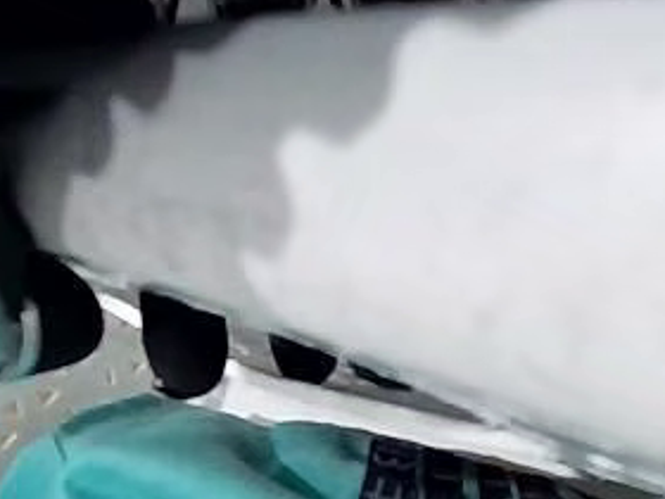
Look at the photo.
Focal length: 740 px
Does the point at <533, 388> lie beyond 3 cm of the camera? Yes
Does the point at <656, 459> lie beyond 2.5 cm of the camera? Yes
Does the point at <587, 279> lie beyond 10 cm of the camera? No
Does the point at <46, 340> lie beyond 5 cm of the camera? Yes
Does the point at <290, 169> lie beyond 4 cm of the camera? Yes
